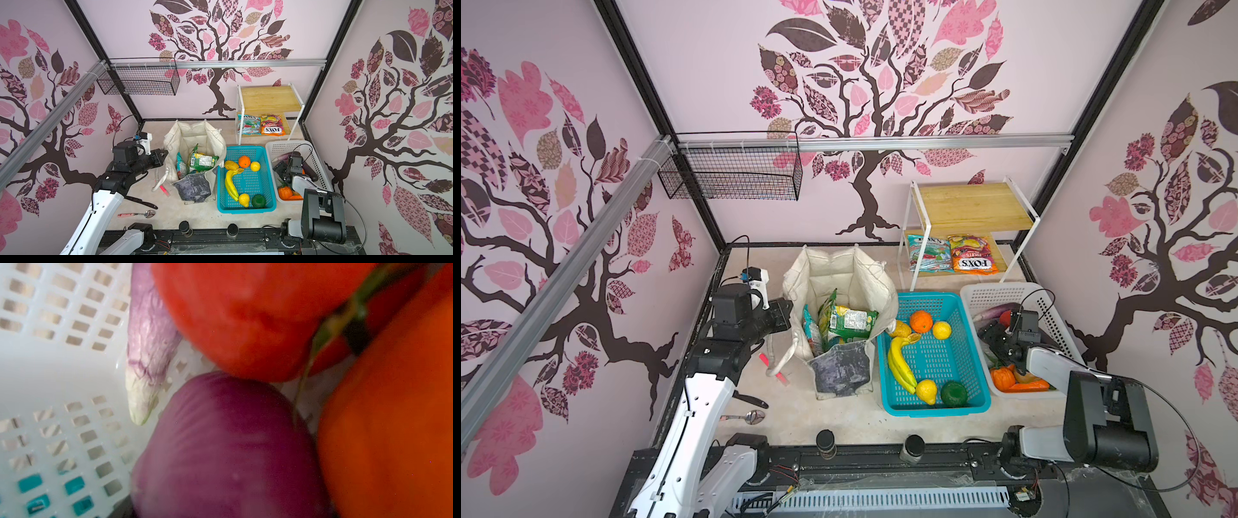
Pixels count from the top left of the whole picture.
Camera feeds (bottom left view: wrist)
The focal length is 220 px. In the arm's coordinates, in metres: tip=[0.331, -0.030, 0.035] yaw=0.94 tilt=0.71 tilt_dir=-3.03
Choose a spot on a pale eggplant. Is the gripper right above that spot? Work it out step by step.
Pale eggplant: pixel (148, 319)
Spot straight below the gripper: (228, 492)
Offset right in the picture ~ -0.038 m
Offset up in the picture ~ 0.074 m
Picture right, in the arm's axes = (cos(yaw), sin(yaw)) = (cos(0.94), sin(0.94)) = (0.590, 0.808)
Picture up, in the arm's axes = (-sin(yaw), cos(yaw)) = (-0.808, 0.590)
Move = offset right * picture right + offset up * picture up = -0.038 * (0.590, 0.808) + 0.074 * (-0.808, 0.590) = (-0.082, 0.013) m
New position = tip + move = (0.331, -0.030) + (-0.082, 0.013) = (0.249, -0.017) m
Length of the move = sqrt((-0.082)**2 + 0.013**2) = 0.083 m
Lined up (within 0.02 m)? 0.083 >= 0.02, so no
